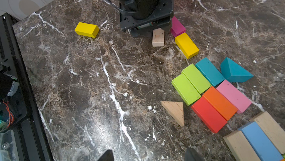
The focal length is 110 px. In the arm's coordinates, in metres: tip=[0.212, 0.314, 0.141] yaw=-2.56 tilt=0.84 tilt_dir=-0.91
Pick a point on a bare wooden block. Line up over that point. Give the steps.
Bare wooden block: pixel (158, 37)
Spot straight below the gripper: (156, 145)
Error right in the picture: about 0.010 m
Error up in the picture: about 0.228 m
Picture right, in the arm's axes = (cos(yaw), sin(yaw)) = (cos(-2.56), sin(-2.56)) = (-0.836, -0.549)
Picture up, in the arm's axes = (-sin(yaw), cos(yaw)) = (0.549, -0.836)
Move = error right * picture right + error up * picture up = 0.010 * (-0.836, -0.549) + 0.228 * (0.549, -0.836) = (0.117, -0.196) m
Goal = tip + move = (0.212, 0.314) + (0.117, -0.196) = (0.329, 0.118) m
Distance to move = sqrt(0.117^2 + (-0.196)^2) = 0.228 m
Lined up already (within 0.02 m)? 0.228 >= 0.02, so no
